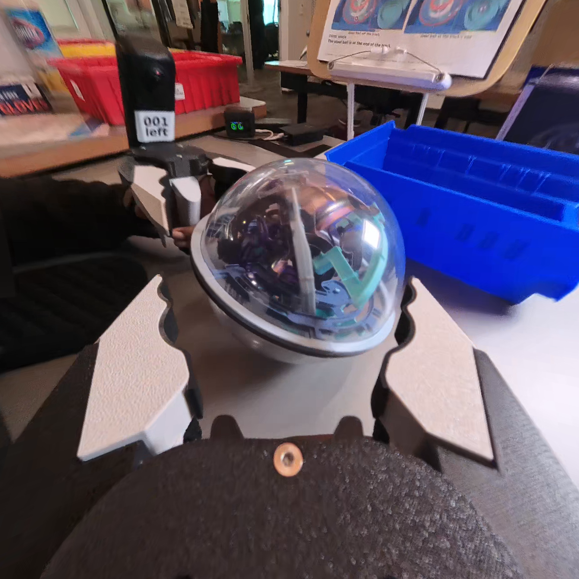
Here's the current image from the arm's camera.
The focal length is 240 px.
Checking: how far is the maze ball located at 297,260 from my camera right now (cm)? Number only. 11.8
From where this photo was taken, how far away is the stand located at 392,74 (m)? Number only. 0.389
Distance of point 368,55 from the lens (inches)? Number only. 16.2
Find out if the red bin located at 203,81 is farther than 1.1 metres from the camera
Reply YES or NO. NO
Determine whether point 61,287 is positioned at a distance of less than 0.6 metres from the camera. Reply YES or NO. YES
